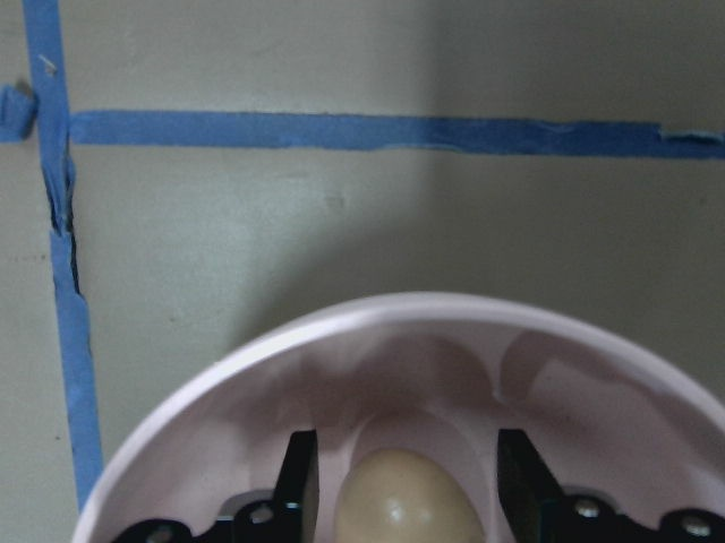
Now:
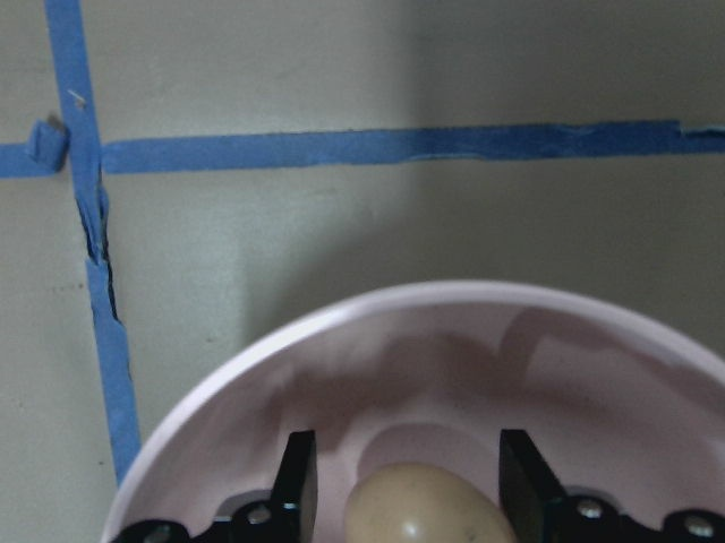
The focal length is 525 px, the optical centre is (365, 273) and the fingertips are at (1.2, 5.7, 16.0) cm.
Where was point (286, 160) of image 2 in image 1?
[258, 140]
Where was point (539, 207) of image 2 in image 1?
[513, 205]
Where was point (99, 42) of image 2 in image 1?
[72, 6]
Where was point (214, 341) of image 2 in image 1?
[177, 320]
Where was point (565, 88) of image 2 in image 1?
[547, 84]
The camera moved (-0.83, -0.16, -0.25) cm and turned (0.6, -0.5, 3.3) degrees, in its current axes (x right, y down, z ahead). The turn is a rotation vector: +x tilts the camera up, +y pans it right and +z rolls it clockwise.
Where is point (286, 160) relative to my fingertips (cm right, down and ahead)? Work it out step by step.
Same point in image 1: (258, 140)
Lens distortion: small
Without the rotation = (258, 140) rotated by (-0.6, 0.5, -3.3) degrees = (256, 152)
Disparity in x = 256 - 286 = -30 px
Pixels from centre = 256 - 365 = -109 px
Depth = (focal length · move right - pixels from centre · move ahead) / disparity = (525 · (-0.83) - (-109) · (-0.25)) / (-30) = (-435.75 - 27.25) / (-30) = -463 / (-30) = 15.4 cm
Right of the camera = (x - centre x) · depth / focal length = (286 - 365) · 15.4 / 525 = -2.3 cm
Down from the camera = (y - centre y) · depth / focal length = (160 - 273) · 15.4 / 525 = -3.3 cm
Offset = (right, down, depth) - fingertips = (-2.3, -3.3, 15.4) - (1.2, 5.7, 16.0) = (-3.5, -9.0, -0.6) cm
Would closing now pinch that exact spot? no
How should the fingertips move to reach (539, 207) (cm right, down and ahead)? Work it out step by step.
Same point in image 1: (513, 205)
Lens distortion: small
Without the rotation = (513, 205) rotated by (-0.6, 0.5, -3.3) degrees = (514, 202)
Disparity in x = 514 - 539 = -25 px
Pixels from centre = 514 - 365 = 149 px
Depth = (focal length · move right - pixels from centre · move ahead) / disparity = (525 · (-0.83) - 149 · (-0.25)) / (-25) = (-435.75 - (-37.25)) / (-25) = -398.5 / (-25) = 15.9 cm
Right of the camera = (x - centre x) · depth / focal length = (539 - 365) · 15.9 / 525 = 5.3 cm
Down from the camera = (y - centre y) · depth / focal length = (207 - 273) · 15.9 / 525 = -2.0 cm
Offset = (right, down, depth) - fingertips = (5.3, -2.0, 15.9) - (1.2, 5.7, 16.0) = (4.1, -7.7, -0.1) cm
Would closing now pinch that exact spot? no
